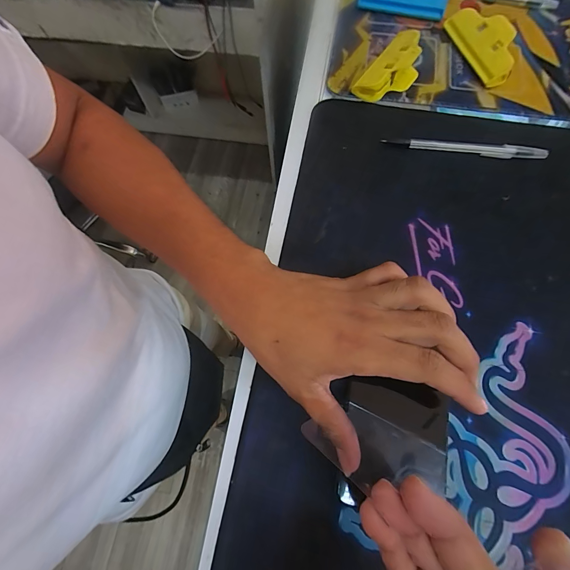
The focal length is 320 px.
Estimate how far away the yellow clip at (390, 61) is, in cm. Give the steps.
Opposite edges: (419, 31), (359, 99)
Physical size parallel to the image plane ≈ 9.5 cm
Apparent size = √((419 - 359)² + (99 - 31)²) = 91 px
Depth = focal length · physical size / apparent size = 320 · 9.5 / 91 = 33.4 cm
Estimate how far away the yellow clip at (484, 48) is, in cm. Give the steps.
Opposite edges: (453, 13), (504, 83)
Physical size parallel to the image plane ≈ 9.3 cm
Apparent size = √((504 - 453)² + (83 - 13)²) = 87 px
Depth = focal length · physical size / apparent size = 320 · 9.3 / 87 = 34.2 cm
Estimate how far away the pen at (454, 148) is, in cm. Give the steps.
Opposite edges: (382, 143), (549, 151)
Physical size parallel to the image plane ≈ 16.3 cm
Apparent size = √((549 - 382)² + (151 - 143)²) = 167 px
Depth = focal length · physical size / apparent size = 320 · 16.3 / 167 = 31.2 cm
